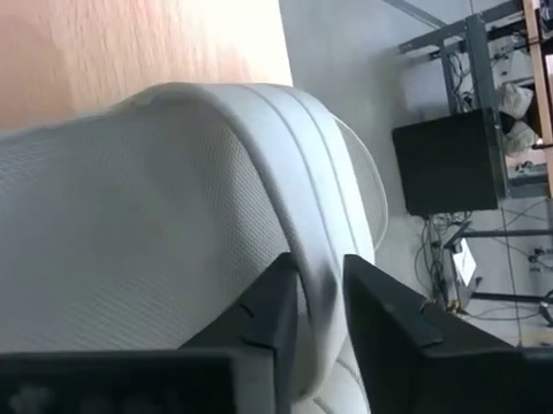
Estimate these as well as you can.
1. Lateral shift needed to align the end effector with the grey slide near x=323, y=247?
About 0.2 centimetres left, I think.
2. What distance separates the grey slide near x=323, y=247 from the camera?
Approximately 10.3 centimetres.
